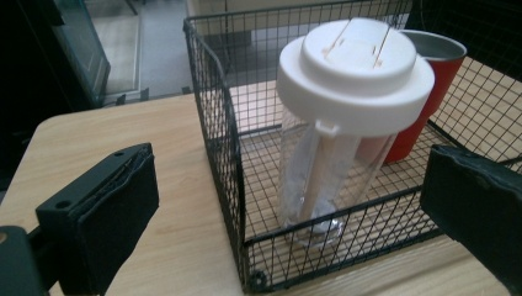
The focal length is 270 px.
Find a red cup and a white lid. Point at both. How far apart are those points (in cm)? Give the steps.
Red cup: pixel (442, 52), depth: about 27.5 cm
White lid: pixel (356, 78), depth: about 12.6 cm
Gap in the image plane: about 15.8 cm
Depth gap = 27.5 - 12.6 = 14.9 cm
Total distance = sqrt(gap in the image plane^2 + depth gap^2) = sqrt(15.8^2 + 14.9^2) = 21.7 cm
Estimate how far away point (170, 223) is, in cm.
27.3
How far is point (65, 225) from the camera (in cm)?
5.4
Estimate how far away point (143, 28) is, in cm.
250.2
